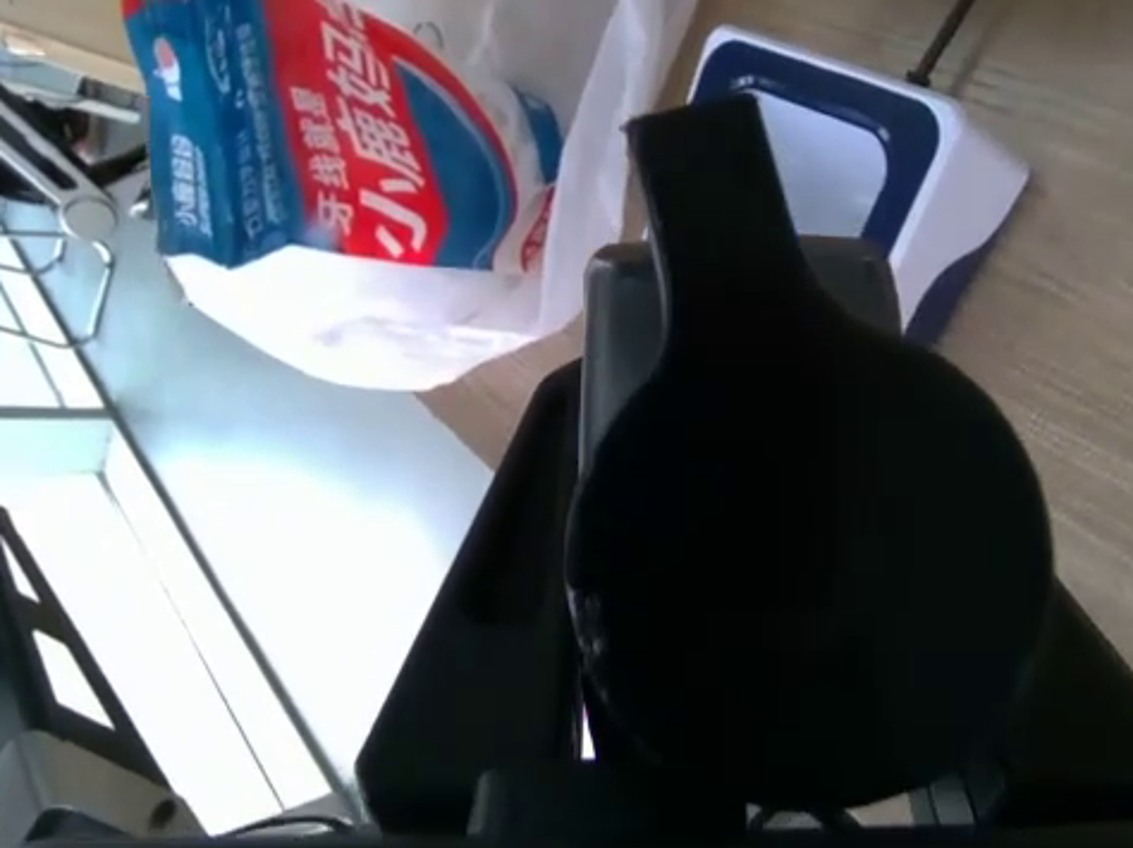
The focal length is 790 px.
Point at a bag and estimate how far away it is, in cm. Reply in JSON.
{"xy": [395, 285], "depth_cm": 34.1}
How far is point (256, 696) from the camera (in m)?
2.000
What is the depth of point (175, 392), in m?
2.382
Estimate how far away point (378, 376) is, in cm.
36.6
